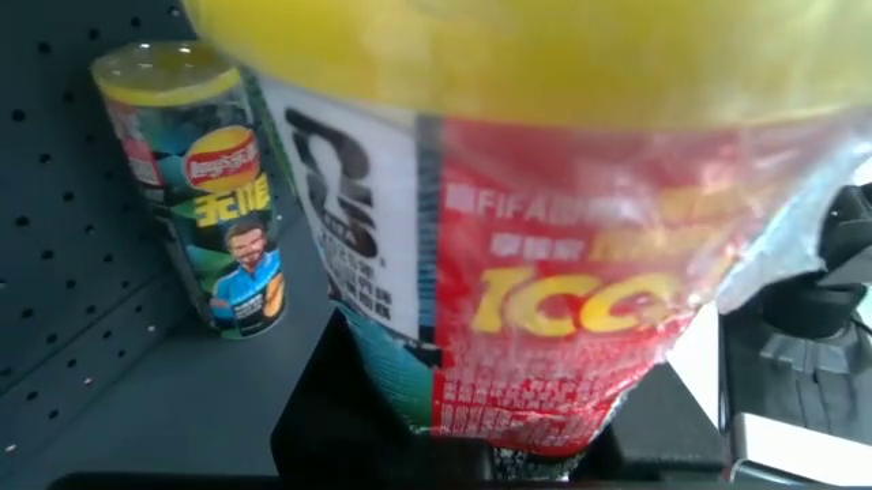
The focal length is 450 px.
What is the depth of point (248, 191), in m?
0.263
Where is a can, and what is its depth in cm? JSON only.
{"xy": [170, 86], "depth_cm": 21.1}
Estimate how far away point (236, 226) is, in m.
0.271
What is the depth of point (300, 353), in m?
0.340
